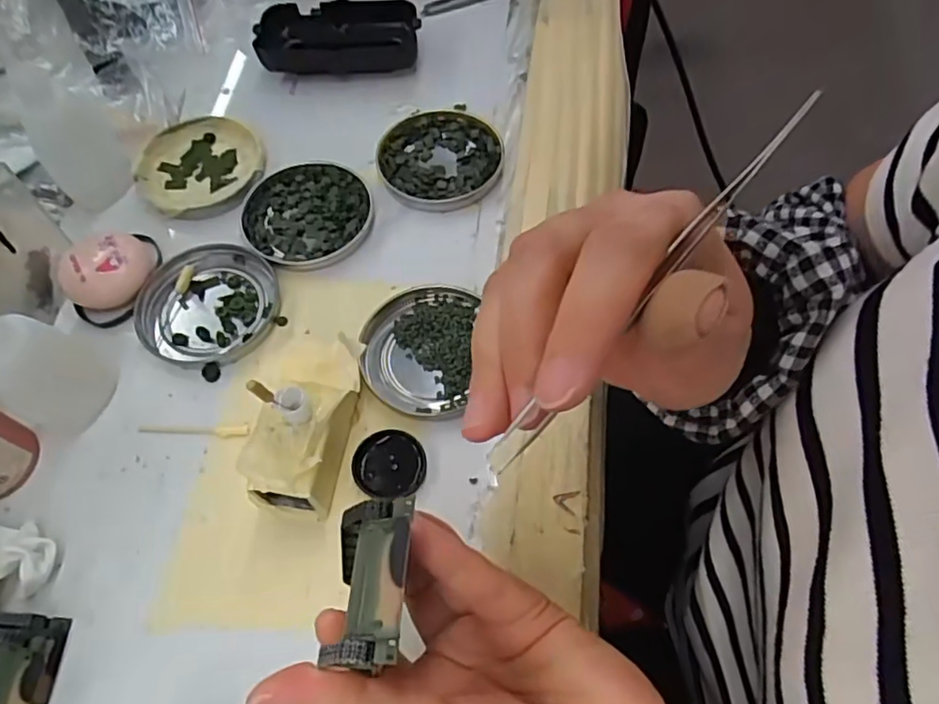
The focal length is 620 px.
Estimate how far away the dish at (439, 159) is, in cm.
39.4
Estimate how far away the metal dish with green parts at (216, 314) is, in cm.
35.6
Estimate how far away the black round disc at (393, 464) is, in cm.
30.9
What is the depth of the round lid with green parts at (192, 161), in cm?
40.3
